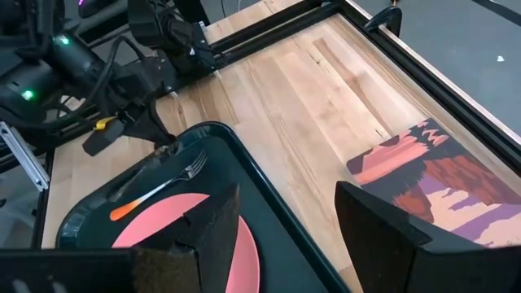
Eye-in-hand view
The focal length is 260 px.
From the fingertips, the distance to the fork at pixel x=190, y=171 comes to 0.39 metres.
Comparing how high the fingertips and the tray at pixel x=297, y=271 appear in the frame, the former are higher.
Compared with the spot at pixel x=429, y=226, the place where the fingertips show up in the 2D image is higher.
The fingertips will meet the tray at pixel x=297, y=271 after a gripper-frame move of 0.03 metres right, 0.22 metres down and 0.17 metres forward.
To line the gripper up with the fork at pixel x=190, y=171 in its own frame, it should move 0.14 metres left and 0.15 metres down.
